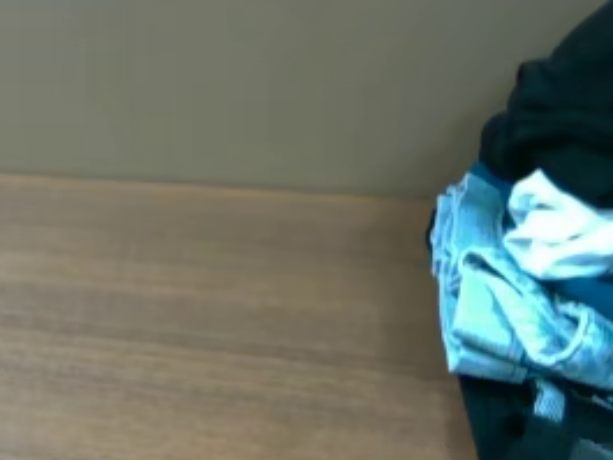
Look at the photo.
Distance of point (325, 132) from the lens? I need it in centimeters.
61.0 cm

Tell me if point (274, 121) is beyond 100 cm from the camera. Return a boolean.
False

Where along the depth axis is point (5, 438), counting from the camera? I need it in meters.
0.364 m

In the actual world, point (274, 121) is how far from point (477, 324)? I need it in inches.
11.2 in

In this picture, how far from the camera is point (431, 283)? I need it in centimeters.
51.5 cm

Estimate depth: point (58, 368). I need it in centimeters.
41.5 cm

